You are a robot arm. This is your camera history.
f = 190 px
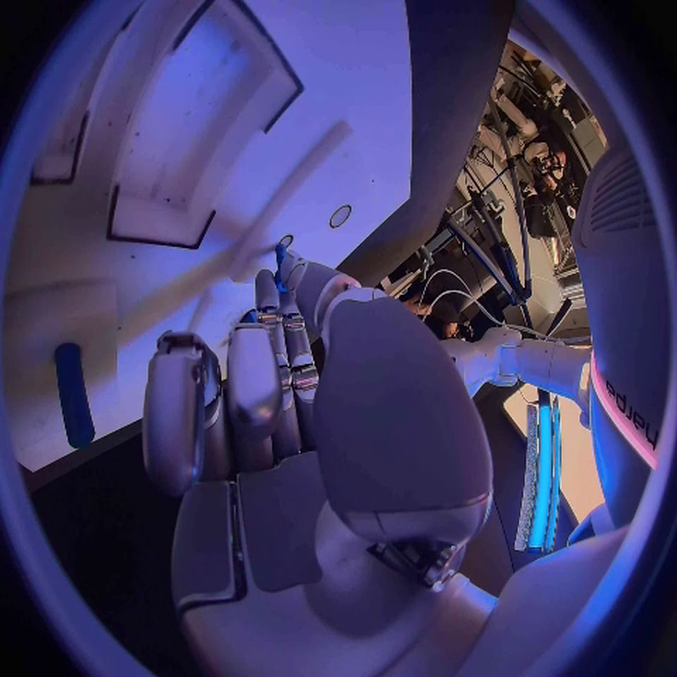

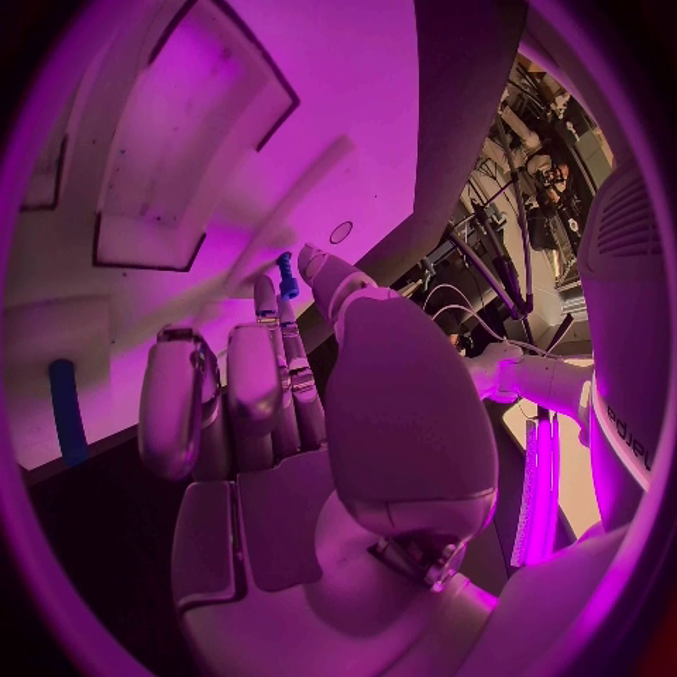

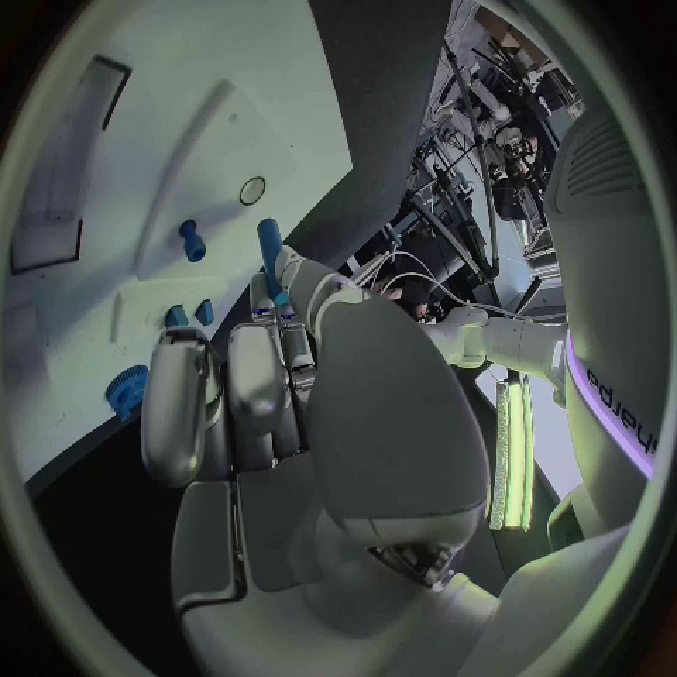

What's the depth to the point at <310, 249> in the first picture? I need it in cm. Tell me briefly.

I'd say 16.1 centimeters.

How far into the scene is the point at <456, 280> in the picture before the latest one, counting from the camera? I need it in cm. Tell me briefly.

That's 129.7 centimeters.

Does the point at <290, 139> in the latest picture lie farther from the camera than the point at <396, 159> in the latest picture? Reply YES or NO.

NO

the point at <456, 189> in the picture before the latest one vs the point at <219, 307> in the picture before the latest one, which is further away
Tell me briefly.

I think the point at <456, 189> in the picture before the latest one.

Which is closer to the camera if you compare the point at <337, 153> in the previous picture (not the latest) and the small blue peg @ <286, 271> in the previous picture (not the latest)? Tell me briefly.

I'd say the point at <337, 153> in the previous picture (not the latest).

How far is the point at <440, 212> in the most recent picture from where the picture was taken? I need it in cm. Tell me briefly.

Its depth is about 117.2 centimeters.

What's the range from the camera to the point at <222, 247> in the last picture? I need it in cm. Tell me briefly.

Estimated at 13.8 centimeters.

